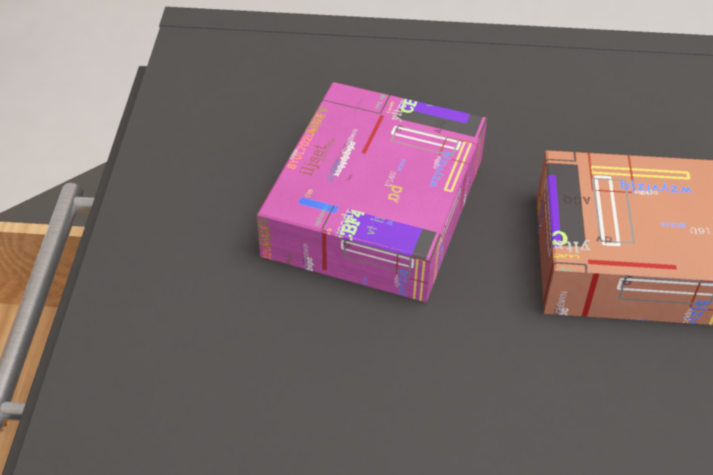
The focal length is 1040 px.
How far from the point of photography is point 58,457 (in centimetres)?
36.4

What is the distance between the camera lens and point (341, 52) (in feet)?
1.710

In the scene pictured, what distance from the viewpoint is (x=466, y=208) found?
0.449 m

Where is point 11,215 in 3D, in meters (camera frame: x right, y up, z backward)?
(-0.306, 0.019, -0.920)

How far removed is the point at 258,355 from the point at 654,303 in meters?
0.154

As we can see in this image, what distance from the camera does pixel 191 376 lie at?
0.388 m

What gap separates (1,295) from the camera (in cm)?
68.0

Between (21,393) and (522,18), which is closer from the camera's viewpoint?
(21,393)

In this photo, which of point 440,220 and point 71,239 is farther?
point 71,239

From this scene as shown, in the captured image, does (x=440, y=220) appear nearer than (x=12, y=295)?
Yes

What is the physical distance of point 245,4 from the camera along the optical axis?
2330mm

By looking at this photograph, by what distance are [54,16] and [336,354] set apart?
207.5cm

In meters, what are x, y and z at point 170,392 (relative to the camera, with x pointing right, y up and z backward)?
(-0.069, -0.057, -0.383)

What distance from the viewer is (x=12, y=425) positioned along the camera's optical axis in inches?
24.58

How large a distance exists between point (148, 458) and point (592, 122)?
0.257m

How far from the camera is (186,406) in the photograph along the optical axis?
0.379 m

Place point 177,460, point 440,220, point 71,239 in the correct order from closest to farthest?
point 177,460
point 440,220
point 71,239

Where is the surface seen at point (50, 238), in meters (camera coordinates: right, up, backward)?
(-0.151, -0.001, -0.512)

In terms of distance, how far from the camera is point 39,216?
0.920 m

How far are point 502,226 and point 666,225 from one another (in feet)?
0.228

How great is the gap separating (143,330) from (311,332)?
0.065 meters

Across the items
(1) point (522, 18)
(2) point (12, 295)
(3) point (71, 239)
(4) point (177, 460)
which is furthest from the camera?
(1) point (522, 18)
